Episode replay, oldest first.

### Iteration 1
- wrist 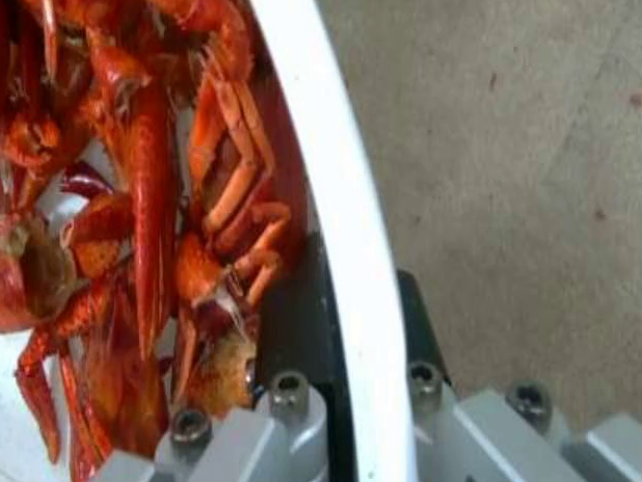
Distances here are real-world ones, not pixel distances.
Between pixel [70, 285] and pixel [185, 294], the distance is 3.9 cm.

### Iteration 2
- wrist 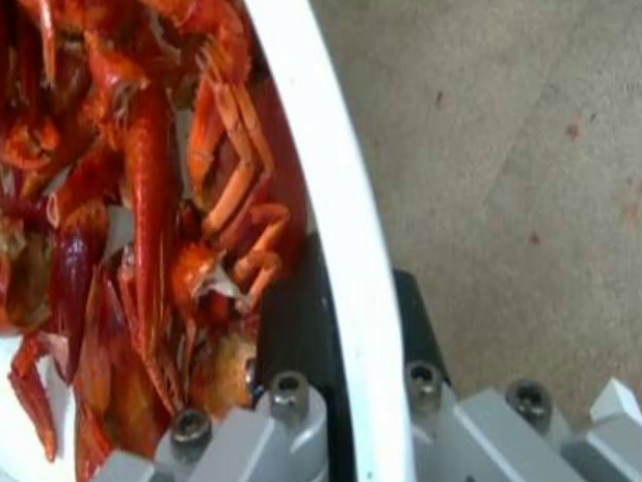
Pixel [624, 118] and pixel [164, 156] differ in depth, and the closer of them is pixel [164, 156].
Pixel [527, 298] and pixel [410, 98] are 25.6 cm apart.
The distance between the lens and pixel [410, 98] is 70.1 cm.
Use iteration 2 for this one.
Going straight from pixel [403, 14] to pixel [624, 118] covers 29.2 cm.
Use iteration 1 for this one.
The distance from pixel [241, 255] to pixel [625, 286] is 68.5 cm.

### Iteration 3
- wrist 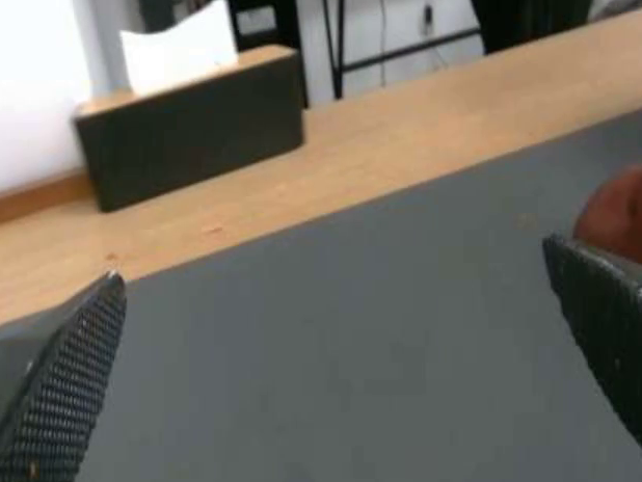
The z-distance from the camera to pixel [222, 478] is 24.8 cm.
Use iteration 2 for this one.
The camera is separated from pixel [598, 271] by 67.3 cm.
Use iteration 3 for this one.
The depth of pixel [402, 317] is 32.0 cm.
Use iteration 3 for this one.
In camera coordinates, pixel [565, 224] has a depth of 36.6 cm.
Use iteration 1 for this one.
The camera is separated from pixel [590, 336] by 69.8 cm.
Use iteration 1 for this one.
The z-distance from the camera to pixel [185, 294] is 13.4 cm.
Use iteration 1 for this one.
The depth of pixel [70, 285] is 14.4 cm.
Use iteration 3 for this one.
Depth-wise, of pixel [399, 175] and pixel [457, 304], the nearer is pixel [457, 304].
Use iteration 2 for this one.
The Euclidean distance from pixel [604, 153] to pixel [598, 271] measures 11.4 cm.
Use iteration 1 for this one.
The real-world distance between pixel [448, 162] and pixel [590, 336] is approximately 25.4 cm.
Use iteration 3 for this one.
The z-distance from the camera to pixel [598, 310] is 10.9 cm.
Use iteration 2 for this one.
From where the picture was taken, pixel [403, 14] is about 69.0 cm away.
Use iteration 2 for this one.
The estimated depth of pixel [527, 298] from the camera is 69.8 cm.
